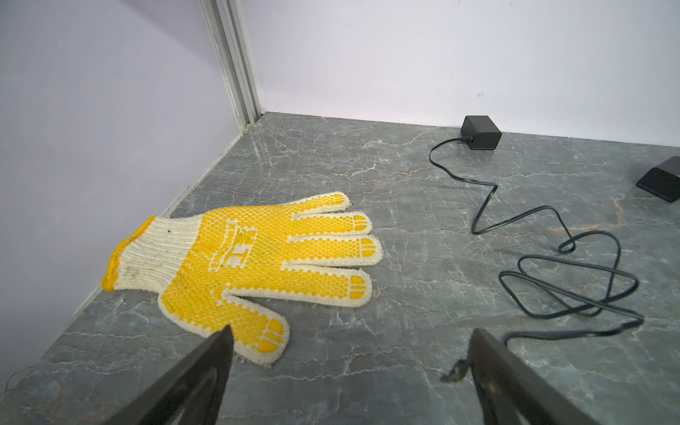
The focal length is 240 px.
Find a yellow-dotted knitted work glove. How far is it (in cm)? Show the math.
Position in the image: (250, 265)
Opposite edges: (233, 207), (255, 362)
Size in pixels = sqrt((255 - 233)^2 + (362 - 207)^2) = 157 px
True size: about 14.1 cm
Depth = focal length * true size / size in pixels = 240 * 14.1 / 157 = 21.6 cm
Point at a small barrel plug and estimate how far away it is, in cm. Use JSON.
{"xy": [454, 374], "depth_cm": 16.2}
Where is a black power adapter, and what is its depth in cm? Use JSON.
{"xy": [480, 132], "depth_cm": 32.8}
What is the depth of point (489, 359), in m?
0.081
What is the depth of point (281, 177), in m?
0.307
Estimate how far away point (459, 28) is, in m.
0.332
